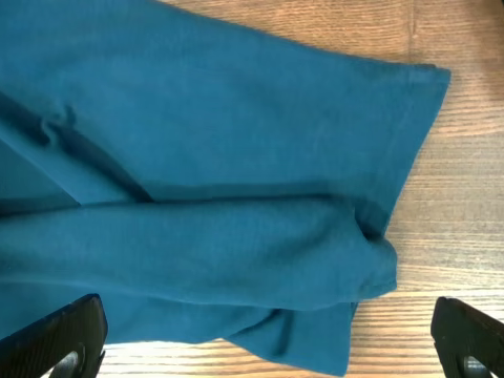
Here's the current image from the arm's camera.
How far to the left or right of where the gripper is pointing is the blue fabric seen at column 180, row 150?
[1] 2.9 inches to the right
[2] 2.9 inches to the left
[2] 2.9 inches to the left

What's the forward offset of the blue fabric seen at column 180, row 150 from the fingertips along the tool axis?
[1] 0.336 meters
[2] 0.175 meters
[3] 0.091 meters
[2] 0.175 meters

